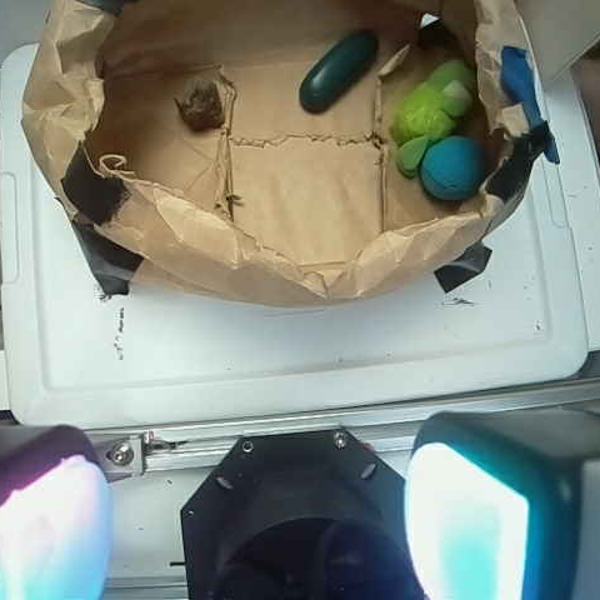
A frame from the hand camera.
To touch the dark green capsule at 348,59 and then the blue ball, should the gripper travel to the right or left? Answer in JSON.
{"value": "right"}
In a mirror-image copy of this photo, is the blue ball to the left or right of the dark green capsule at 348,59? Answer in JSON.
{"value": "left"}
